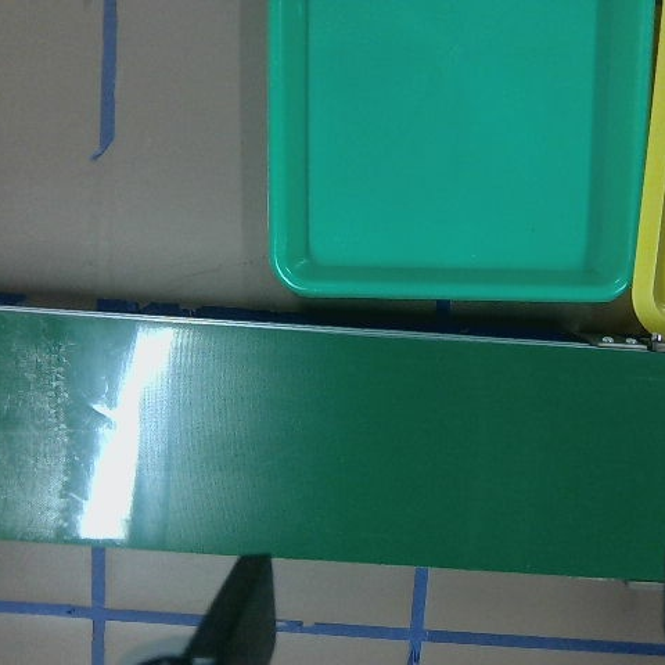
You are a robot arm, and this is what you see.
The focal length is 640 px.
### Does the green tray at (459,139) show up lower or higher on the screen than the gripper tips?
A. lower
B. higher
B. higher

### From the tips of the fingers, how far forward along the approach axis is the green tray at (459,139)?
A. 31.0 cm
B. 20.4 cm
A. 31.0 cm

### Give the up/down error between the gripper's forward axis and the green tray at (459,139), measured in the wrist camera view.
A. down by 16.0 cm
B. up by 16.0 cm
B. up by 16.0 cm

